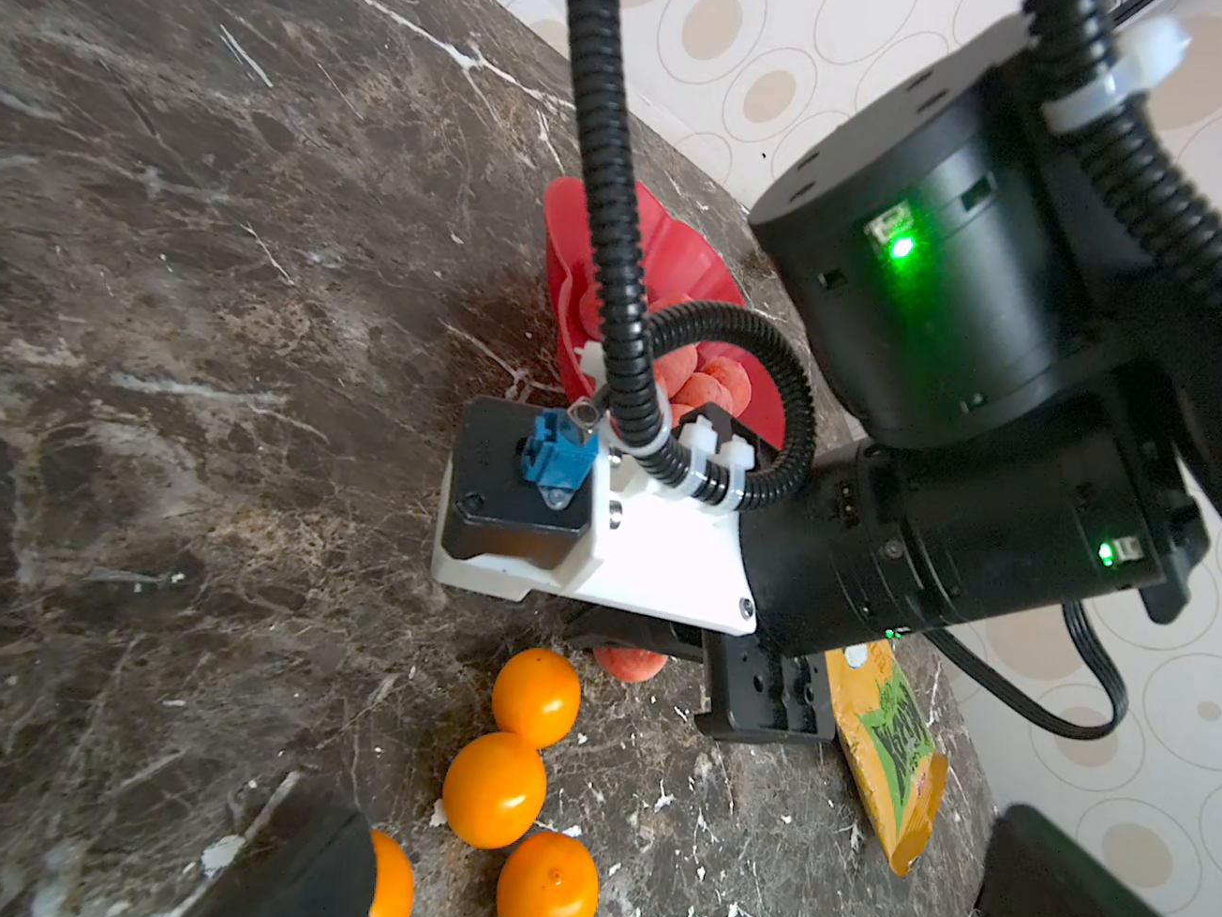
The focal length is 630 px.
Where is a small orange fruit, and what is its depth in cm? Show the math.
Pixel: (493, 795)
Endpoints: (449, 767), (539, 812)
Size in pixels = sqrt((539 - 449)^2 + (812 - 767)^2) = 101 px
Real size ≈ 3.2 cm
Depth = focal length * real size / size in pixels = 630 * 3.2 / 101 = 20.0 cm
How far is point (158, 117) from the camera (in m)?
0.227
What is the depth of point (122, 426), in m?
0.182
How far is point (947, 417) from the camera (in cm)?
13.7
